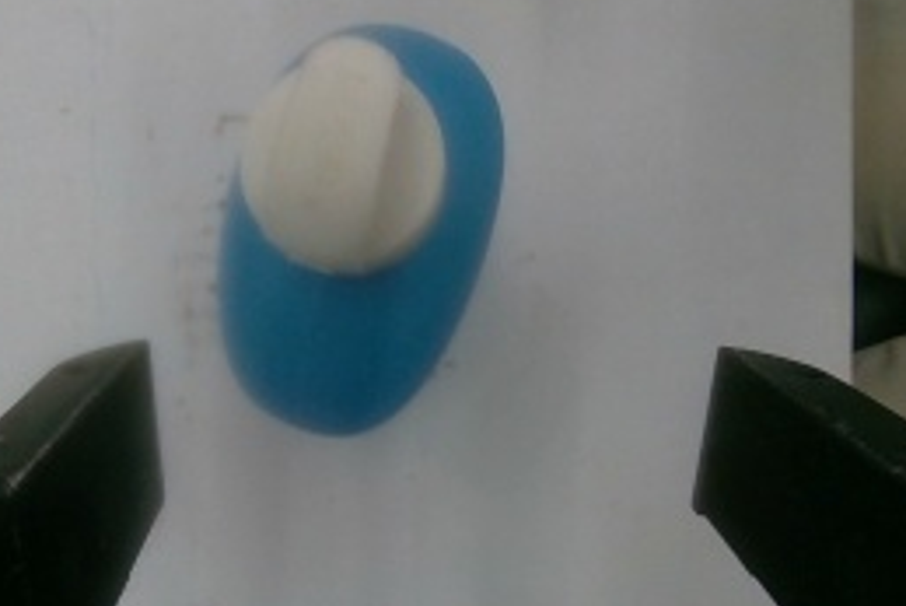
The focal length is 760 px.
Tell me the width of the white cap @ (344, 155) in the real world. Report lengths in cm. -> about 3.1 cm
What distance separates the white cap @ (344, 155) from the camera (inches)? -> about 4.3 in
